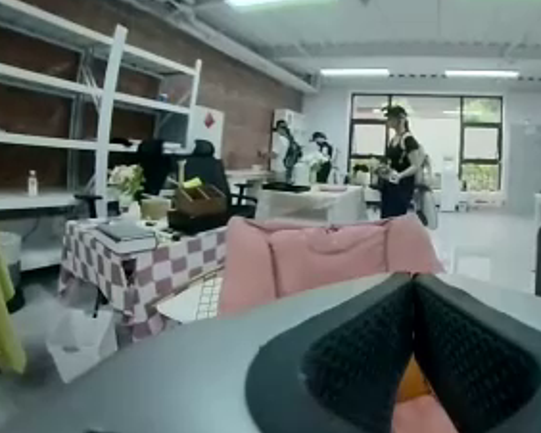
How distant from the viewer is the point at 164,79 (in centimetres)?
332.2

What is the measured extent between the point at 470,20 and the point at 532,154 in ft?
9.329

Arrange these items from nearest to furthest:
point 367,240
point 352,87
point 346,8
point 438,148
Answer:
point 367,240 < point 346,8 < point 438,148 < point 352,87

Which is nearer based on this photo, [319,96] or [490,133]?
[490,133]

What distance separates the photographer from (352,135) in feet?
16.161

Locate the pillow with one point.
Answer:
[409, 382]

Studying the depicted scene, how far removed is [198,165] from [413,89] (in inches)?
146.89

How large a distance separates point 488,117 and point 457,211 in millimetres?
1831

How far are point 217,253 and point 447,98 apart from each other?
453.2 centimetres

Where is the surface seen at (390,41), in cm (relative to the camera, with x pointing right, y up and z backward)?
(160.0, 258.3, -353.1)

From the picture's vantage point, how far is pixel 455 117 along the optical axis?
4028 mm

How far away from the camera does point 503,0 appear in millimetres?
1722

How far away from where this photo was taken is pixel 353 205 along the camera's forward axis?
231.7cm

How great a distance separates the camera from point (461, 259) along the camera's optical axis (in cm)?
267.9

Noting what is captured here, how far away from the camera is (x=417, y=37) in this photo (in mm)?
3195

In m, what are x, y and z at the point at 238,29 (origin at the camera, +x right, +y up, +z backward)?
(-0.677, 2.686, -4.017)

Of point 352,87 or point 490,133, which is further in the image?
point 352,87

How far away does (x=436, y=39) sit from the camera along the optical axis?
312.1 centimetres
